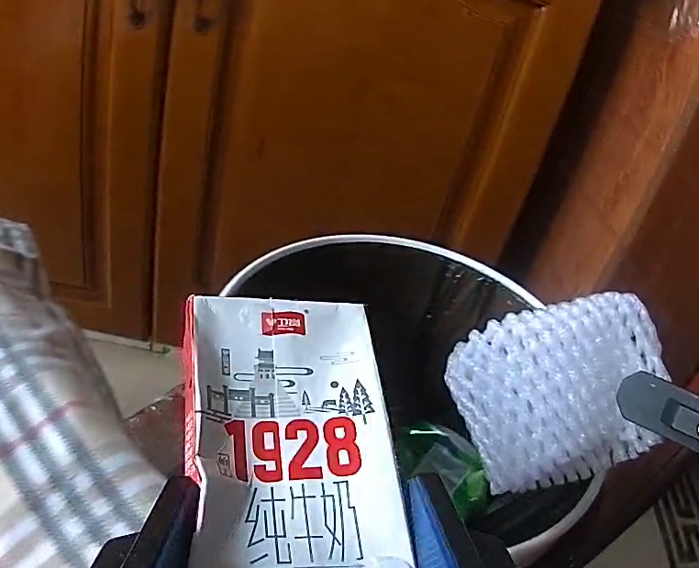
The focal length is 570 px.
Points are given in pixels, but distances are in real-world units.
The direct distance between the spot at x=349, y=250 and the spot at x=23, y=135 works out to 0.54 m.
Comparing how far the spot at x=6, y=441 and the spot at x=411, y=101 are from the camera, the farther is the spot at x=411, y=101.
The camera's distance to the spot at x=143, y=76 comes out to 0.59 m.
